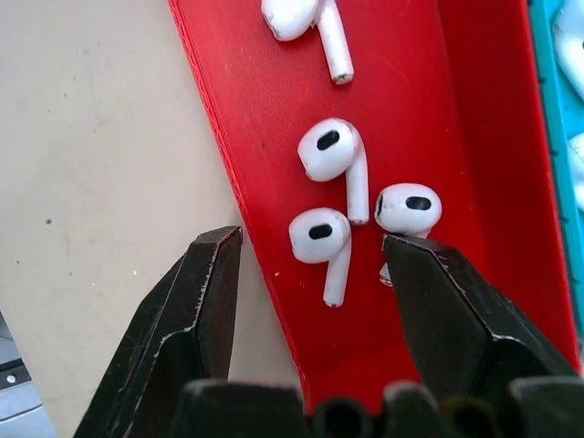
Estimate depth: point (422,33).
Options: 2.5 in | 4.5 in
4.5 in
How far is point (26,137) from point (422,33)?
Options: 5.4 in | 2.7 in
5.4 in
From the camera, how far is point (284,92)?
Options: 3.1 in | 4.6 in
4.6 in
